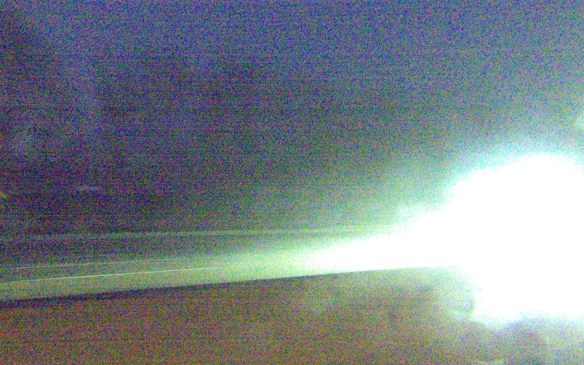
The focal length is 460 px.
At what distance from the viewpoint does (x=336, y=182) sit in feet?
171

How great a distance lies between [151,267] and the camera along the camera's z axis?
14.2m

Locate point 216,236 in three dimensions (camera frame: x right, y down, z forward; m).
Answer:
(-5.44, 3.78, 32.37)

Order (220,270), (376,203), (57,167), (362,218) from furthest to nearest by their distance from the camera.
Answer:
1. (376,203)
2. (362,218)
3. (57,167)
4. (220,270)

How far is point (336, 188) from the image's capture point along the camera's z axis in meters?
50.7

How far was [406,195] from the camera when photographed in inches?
2208

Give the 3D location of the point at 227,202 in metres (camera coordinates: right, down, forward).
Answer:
(-5.71, 1.65, 39.64)

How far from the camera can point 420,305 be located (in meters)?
4.17

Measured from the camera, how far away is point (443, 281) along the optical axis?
4413 millimetres

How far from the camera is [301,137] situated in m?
49.4

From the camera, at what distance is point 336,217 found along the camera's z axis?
4452 centimetres

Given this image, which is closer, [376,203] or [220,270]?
[220,270]

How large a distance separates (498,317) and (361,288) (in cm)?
188

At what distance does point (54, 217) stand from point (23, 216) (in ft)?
6.31

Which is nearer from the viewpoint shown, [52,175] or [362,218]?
[52,175]

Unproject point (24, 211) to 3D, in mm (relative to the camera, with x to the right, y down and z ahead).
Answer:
(-17702, 1808, 28319)

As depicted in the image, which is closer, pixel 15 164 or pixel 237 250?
pixel 237 250

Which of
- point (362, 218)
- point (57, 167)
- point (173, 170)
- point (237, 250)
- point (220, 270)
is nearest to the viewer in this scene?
point (220, 270)

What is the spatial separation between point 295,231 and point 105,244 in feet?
51.4

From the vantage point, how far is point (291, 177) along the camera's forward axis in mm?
46473

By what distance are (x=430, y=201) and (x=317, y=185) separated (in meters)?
18.7

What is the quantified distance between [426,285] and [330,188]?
4647 cm

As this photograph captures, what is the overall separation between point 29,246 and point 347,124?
33.0 m
